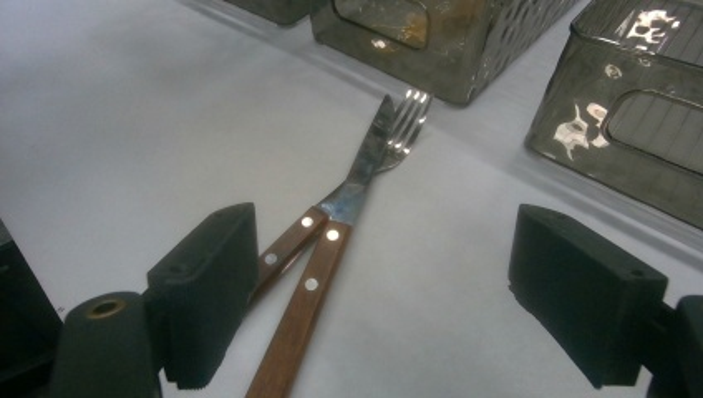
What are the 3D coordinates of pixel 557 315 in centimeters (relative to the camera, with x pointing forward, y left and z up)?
(8.2, -4.7, -2.7)

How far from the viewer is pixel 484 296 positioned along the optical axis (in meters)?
0.170

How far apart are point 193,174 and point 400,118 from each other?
13.7 centimetres

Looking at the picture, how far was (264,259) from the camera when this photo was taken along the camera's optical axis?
6.96 inches

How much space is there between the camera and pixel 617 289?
66 mm

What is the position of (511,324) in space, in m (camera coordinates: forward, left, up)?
(0.162, -0.072, -0.056)

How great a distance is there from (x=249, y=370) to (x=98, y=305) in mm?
107

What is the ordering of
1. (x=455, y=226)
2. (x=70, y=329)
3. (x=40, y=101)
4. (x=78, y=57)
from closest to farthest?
(x=70, y=329) < (x=455, y=226) < (x=40, y=101) < (x=78, y=57)

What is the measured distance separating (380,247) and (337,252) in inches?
1.00

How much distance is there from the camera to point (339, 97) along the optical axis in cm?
26.2

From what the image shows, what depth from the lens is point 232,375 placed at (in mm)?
153

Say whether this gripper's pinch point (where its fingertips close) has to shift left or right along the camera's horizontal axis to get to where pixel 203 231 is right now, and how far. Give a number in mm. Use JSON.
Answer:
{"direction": "left", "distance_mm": 42}

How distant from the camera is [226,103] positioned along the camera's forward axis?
264mm

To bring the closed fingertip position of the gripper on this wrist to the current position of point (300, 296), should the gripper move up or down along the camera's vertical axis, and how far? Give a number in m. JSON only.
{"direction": "down", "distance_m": 0.037}

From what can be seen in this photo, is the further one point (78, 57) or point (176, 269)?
point (78, 57)

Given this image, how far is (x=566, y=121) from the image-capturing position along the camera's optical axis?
7.58 inches

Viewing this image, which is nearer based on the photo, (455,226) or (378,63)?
(455,226)

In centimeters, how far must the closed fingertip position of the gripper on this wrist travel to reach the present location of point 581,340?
5.9

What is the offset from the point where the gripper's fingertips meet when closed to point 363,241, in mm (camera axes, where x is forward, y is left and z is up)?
(78, 2, -16)

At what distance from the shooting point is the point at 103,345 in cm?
5.3

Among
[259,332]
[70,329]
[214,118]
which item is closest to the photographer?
[70,329]

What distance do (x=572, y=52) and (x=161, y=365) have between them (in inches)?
7.89

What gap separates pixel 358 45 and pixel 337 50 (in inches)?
1.18

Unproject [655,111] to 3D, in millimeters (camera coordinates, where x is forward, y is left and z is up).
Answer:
(230, -196, 56)

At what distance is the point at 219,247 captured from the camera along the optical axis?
75 mm

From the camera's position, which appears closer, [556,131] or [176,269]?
[176,269]

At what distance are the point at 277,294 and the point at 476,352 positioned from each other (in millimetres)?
94
